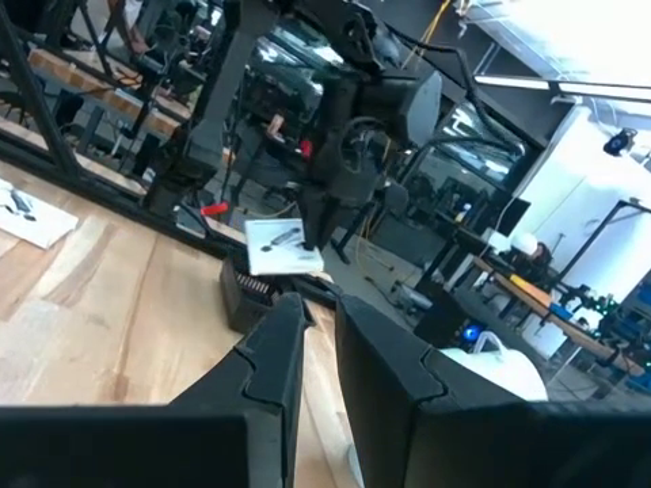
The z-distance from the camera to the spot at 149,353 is 42 cm.
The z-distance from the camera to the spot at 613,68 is 389 cm.
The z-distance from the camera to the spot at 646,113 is 434 cm.
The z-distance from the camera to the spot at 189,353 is 46 cm.
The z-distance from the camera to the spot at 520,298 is 339 cm.
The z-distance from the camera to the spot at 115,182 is 71 cm.
